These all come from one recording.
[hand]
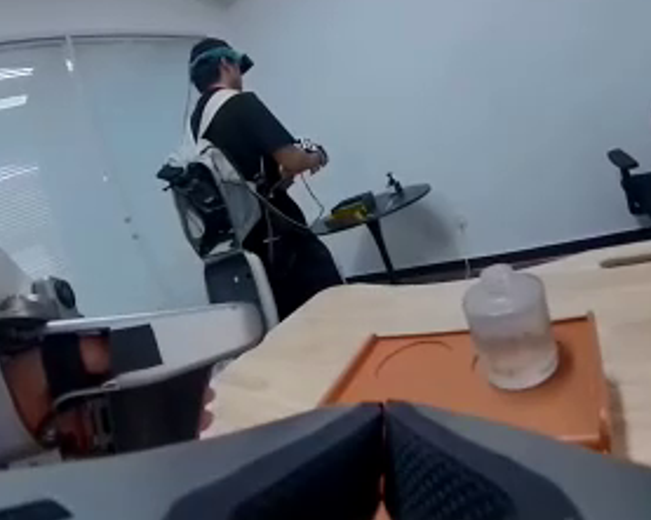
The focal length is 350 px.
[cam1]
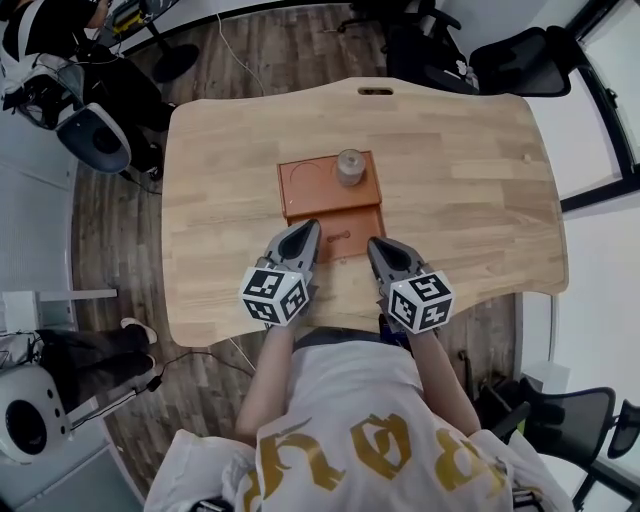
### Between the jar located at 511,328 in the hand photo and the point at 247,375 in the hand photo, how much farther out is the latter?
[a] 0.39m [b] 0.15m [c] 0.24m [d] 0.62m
a

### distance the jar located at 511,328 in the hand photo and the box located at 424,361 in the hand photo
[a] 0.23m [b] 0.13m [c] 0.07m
b

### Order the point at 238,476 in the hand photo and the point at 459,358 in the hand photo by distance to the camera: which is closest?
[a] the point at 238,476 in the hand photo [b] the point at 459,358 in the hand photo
a

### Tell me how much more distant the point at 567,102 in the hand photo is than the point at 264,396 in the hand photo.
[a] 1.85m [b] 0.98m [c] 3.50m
b

